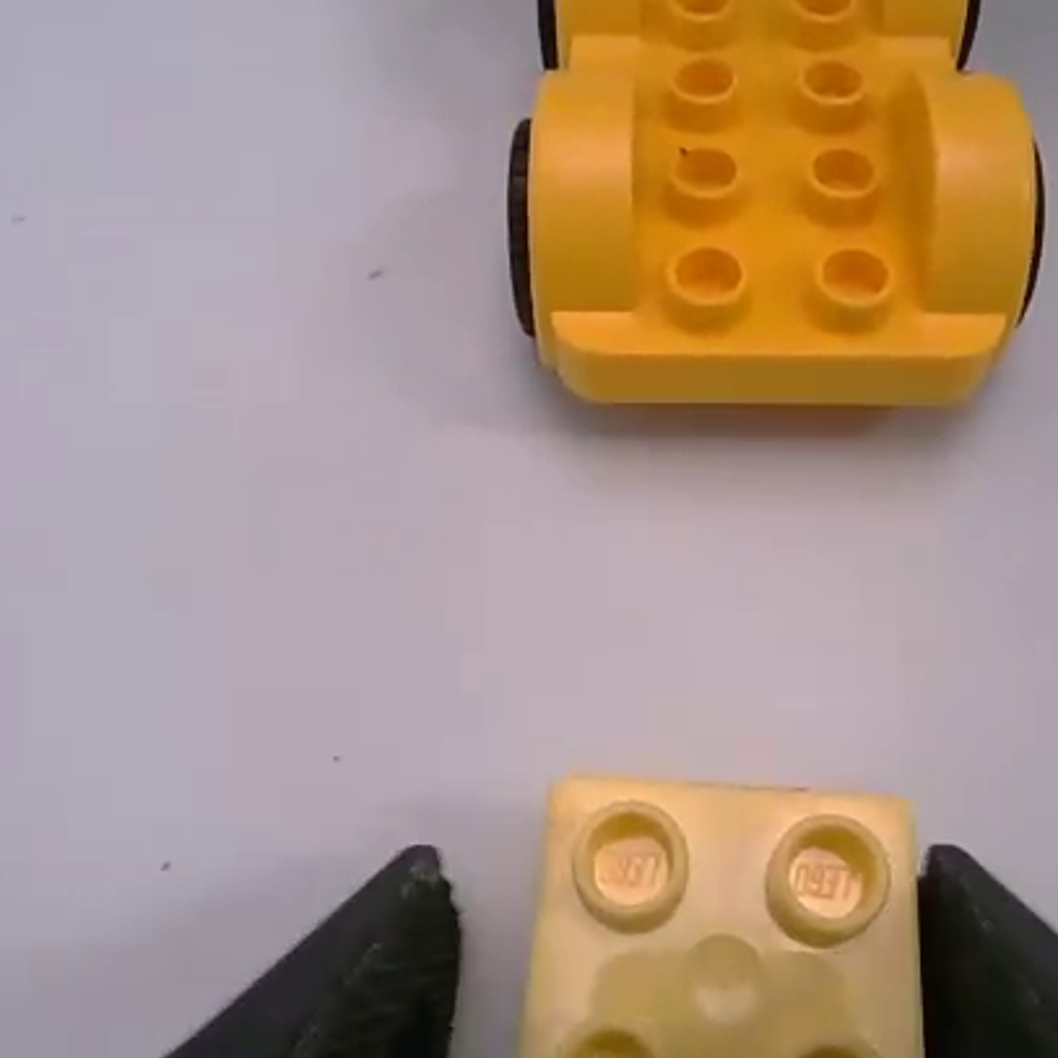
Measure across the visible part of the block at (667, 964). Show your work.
Actual size ~ 3.1 cm
Edges: (531, 964), (916, 964)
Size in the image = 916 - 531 = 385 px
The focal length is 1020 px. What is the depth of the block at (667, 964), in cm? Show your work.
Distance = focal length * actual size / size in the image = 1020 * 3.1 / 385 = 8.2 cm
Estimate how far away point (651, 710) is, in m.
0.11
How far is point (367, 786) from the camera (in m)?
0.11
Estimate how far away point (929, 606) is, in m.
0.12
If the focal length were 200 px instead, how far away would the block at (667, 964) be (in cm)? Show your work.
Distance = focal length * actual size / size in the image = 200 * 3.1 / 385 = 1.6 cm
